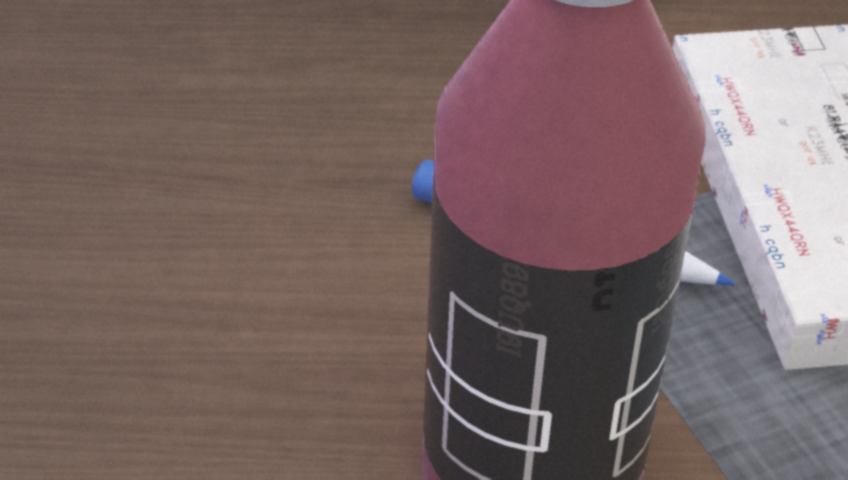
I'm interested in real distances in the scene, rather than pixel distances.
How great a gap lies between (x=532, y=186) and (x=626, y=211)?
22mm

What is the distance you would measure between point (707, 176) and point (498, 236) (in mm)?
206

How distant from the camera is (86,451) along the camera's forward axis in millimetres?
465

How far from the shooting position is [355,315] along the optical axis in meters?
0.508

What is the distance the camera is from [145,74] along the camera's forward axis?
1.948 feet

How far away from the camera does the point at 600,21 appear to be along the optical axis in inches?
13.56

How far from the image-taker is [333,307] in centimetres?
51.0

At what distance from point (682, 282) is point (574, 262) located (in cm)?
16.2

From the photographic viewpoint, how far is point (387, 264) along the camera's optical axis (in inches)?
20.65

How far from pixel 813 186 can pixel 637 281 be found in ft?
0.553

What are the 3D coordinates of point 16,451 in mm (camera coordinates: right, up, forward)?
(-116, -60, 465)

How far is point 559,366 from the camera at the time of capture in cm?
39.0

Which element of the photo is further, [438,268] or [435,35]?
[435,35]

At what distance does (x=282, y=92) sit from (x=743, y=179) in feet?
0.554

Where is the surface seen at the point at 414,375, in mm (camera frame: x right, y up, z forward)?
(-3, -41, 490)

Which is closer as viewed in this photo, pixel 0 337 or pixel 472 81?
pixel 472 81

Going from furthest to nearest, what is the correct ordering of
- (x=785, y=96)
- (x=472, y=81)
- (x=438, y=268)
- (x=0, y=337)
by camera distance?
1. (x=785, y=96)
2. (x=0, y=337)
3. (x=438, y=268)
4. (x=472, y=81)

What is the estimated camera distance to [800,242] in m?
0.505

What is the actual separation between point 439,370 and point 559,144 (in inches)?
3.46

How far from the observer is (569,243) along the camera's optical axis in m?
0.363

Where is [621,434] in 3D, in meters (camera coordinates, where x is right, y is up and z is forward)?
(0.050, -0.049, 0.416)

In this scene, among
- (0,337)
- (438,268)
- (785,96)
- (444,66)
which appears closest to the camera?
(438,268)
